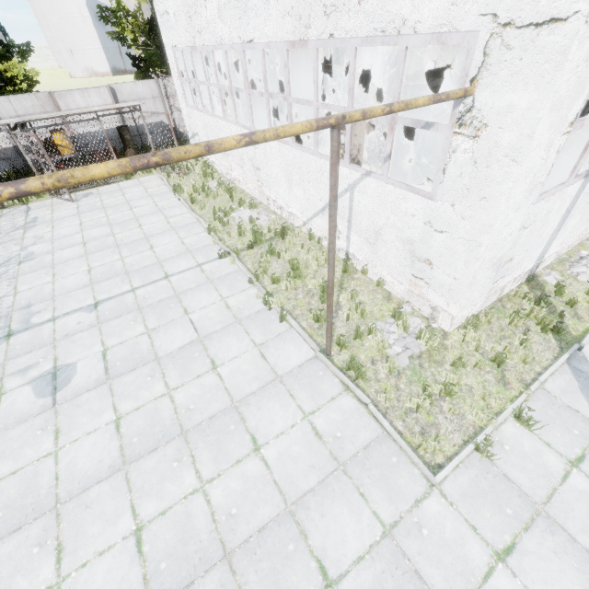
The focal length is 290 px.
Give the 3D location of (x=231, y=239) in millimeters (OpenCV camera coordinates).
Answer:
(-2229, -1936, 10414)

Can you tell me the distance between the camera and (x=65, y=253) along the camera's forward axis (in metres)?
10.3

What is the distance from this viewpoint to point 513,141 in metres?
4.28

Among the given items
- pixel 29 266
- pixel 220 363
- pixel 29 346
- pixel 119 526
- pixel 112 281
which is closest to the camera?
pixel 119 526

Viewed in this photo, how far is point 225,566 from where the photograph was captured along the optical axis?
3949mm

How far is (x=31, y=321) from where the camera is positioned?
25.6ft

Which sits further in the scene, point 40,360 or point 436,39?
point 40,360

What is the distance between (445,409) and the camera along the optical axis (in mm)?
5383

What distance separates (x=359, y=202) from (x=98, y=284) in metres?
7.95

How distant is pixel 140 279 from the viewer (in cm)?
895

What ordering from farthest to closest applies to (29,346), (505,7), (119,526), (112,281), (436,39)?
(112,281) → (29,346) → (436,39) → (119,526) → (505,7)

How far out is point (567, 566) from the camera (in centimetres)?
377

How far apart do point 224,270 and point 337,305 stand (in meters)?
3.72

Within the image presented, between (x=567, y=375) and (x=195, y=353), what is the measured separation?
765cm

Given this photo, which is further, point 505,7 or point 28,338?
point 28,338

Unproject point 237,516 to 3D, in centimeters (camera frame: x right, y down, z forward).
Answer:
(-84, 328, 435)

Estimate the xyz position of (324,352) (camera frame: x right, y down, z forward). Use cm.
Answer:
(66, 127, 652)

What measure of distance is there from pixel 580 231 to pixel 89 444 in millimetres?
12982

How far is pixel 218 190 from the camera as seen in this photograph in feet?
43.2

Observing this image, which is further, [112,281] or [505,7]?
[112,281]

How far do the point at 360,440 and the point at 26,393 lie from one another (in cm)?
679

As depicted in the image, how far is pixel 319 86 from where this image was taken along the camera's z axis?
7273 mm

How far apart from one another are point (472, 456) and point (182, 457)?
480 cm
